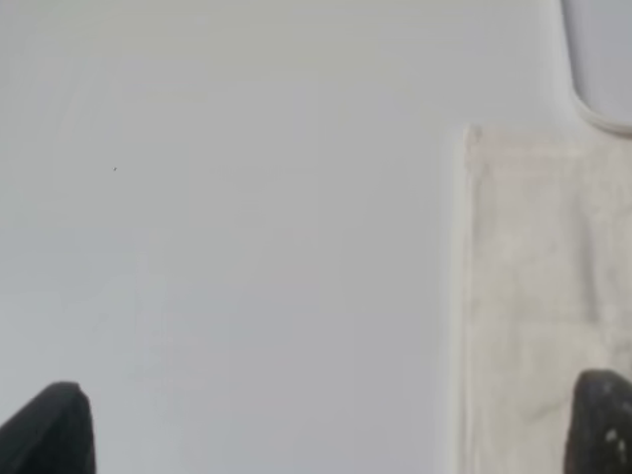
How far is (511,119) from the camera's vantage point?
1.739ft

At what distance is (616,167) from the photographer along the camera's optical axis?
500 mm

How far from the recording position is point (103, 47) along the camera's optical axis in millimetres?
570

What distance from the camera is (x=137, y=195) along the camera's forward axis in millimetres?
489

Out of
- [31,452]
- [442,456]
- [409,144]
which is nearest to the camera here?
[31,452]

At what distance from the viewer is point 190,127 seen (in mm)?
524

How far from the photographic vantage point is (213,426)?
0.402m

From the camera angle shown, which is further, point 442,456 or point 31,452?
point 442,456

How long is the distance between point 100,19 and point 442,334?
347 millimetres

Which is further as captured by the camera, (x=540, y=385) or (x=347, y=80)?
(x=347, y=80)

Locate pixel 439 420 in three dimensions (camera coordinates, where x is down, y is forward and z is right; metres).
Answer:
(0.090, 0.404, 0.061)

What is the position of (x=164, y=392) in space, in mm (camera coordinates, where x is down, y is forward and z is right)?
(79, 413, -77)

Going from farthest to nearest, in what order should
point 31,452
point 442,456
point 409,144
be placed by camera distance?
1. point 409,144
2. point 442,456
3. point 31,452

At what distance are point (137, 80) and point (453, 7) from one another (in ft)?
0.780

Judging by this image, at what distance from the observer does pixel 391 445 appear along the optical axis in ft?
1.301

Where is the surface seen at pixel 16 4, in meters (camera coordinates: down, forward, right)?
(-0.174, 0.599, -0.224)

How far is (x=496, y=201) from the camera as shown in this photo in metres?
0.485

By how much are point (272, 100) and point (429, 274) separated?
6.63 inches

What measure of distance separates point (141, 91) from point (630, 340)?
34.0 cm

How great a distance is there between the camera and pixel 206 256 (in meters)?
0.463

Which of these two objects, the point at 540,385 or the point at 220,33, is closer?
the point at 540,385

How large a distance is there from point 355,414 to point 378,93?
23.2 centimetres
